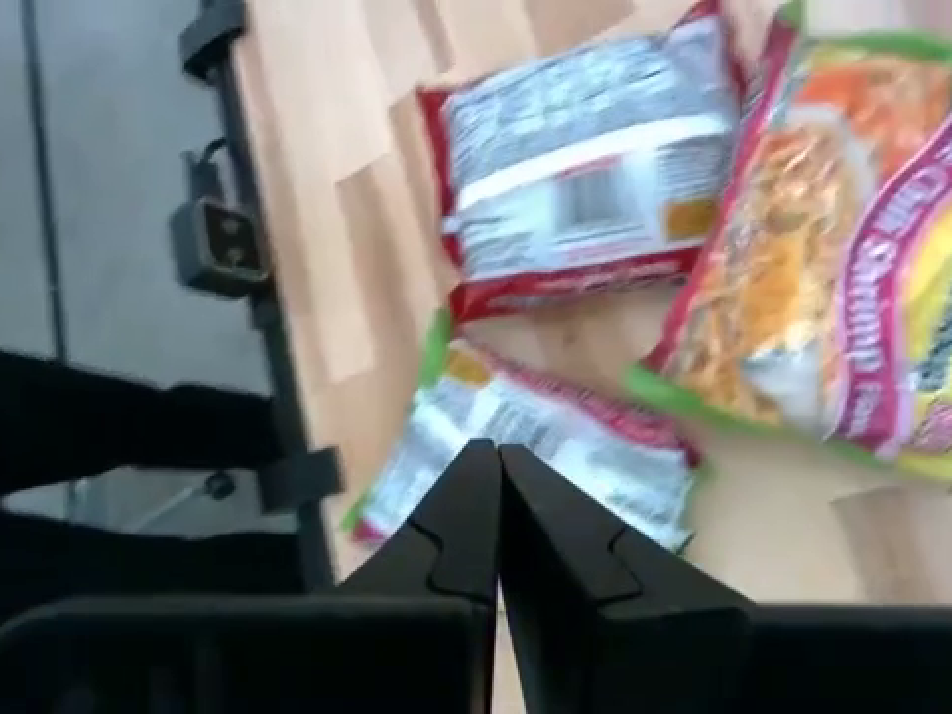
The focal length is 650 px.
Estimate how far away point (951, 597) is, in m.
0.221
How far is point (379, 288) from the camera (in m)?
0.348
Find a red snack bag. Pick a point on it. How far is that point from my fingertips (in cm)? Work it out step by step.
Where the fingertips would meet: at (501, 470), depth ≈ 10.9 cm
Red snack bag: at (582, 141), depth ≈ 25.5 cm
Forward = object depth - fingertip depth = 25.5 - 10.9 = 14.6 cm
Right of the fingertips ≈ 4.6 cm
Down from the fingertips ≈ -10.5 cm
Total distance = √(forward² + right² + down²) = √(14.6² + 4.6² + (-10.5)²) = 18.6 cm
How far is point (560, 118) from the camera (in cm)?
26.3
